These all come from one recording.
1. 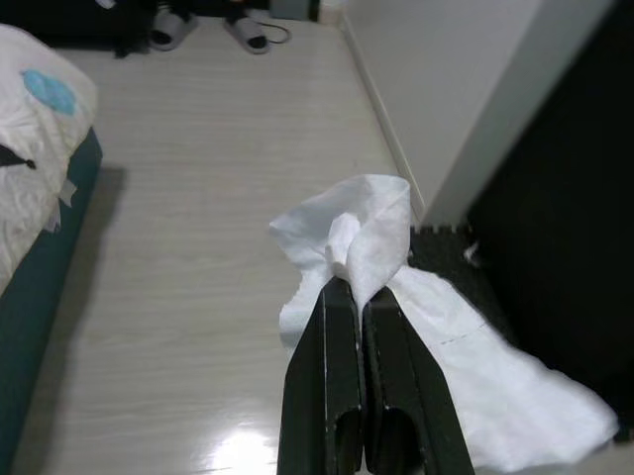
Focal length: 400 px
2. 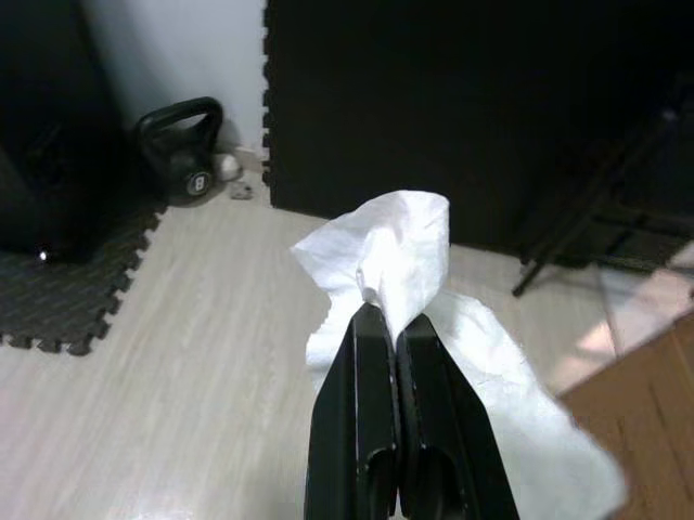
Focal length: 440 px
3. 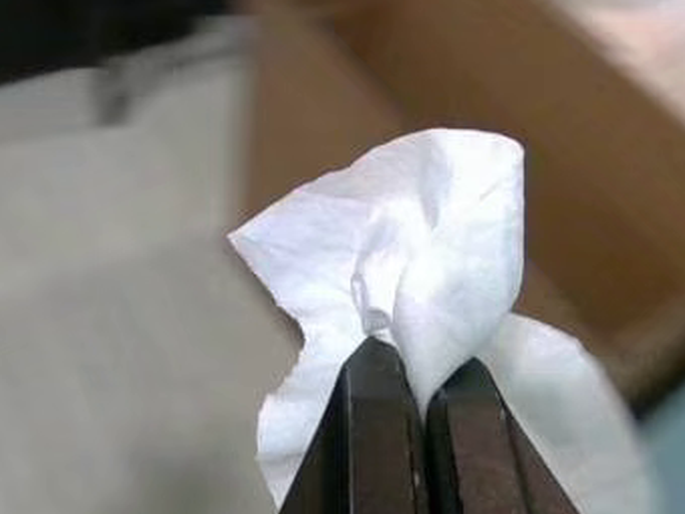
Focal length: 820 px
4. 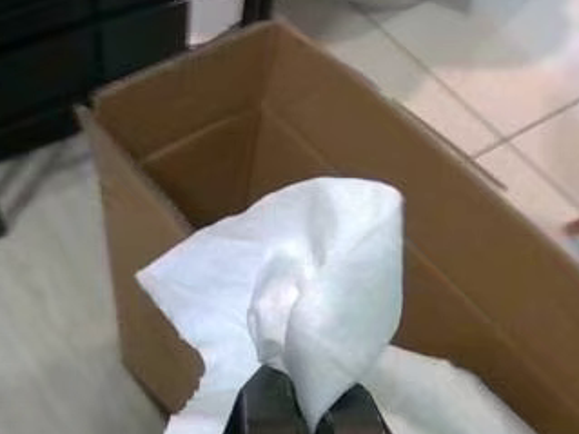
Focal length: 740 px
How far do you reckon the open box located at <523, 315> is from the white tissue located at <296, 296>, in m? 0.460 m
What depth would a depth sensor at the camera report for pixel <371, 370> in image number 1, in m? 0.072 m
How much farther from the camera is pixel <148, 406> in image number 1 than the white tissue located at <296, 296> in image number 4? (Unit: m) 0.709 m
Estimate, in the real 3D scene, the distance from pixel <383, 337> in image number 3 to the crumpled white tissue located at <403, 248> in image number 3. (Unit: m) 0.016 m
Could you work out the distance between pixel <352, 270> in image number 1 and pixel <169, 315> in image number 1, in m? 0.888 m
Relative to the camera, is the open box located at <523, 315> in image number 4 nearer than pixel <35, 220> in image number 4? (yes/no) yes
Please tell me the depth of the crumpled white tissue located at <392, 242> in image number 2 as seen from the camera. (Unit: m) 0.108 m
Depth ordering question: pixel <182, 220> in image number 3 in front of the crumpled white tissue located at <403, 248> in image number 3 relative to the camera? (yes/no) no
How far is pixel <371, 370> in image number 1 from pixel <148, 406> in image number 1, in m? 0.874 m
